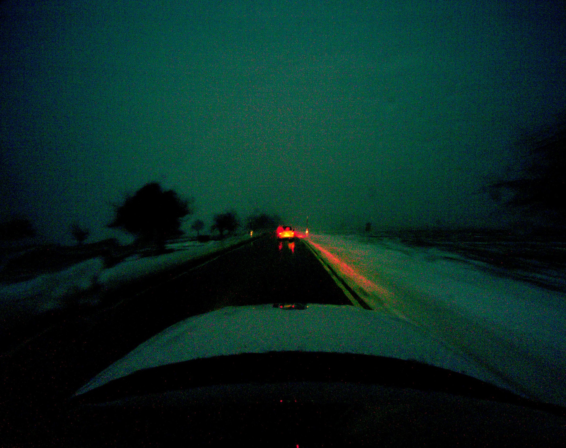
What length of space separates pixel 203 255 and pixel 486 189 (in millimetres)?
12678

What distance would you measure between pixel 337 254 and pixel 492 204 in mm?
7013

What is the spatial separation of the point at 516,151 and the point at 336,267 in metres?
8.68

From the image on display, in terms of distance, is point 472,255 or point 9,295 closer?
point 9,295

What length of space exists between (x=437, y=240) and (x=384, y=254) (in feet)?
35.4

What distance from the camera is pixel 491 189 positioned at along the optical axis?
8.72 m

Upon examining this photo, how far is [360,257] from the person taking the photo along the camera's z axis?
964 cm

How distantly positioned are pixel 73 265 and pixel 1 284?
3.20 metres

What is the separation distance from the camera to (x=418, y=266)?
7.67 m

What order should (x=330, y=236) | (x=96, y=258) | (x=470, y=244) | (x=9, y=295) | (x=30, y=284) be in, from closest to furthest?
(x=9, y=295) → (x=30, y=284) → (x=96, y=258) → (x=470, y=244) → (x=330, y=236)

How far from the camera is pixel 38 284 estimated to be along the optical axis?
257 inches

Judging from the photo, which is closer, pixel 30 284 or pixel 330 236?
pixel 30 284

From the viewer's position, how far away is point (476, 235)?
2370 cm

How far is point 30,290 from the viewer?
18.6ft

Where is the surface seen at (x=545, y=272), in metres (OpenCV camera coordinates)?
(7.67, 1.44, 6.27)

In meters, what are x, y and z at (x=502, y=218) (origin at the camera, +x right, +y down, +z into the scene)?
(9.57, -0.17, 9.40)

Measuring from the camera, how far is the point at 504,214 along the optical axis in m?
9.41

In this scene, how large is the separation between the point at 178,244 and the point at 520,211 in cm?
2450

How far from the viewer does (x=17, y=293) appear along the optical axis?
5579mm

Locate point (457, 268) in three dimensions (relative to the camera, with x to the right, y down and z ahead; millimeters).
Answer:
(5658, 1504, 7026)

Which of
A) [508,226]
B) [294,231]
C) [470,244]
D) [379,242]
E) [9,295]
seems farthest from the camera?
[294,231]

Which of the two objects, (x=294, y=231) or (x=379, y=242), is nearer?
(x=379, y=242)

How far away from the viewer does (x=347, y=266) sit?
740cm
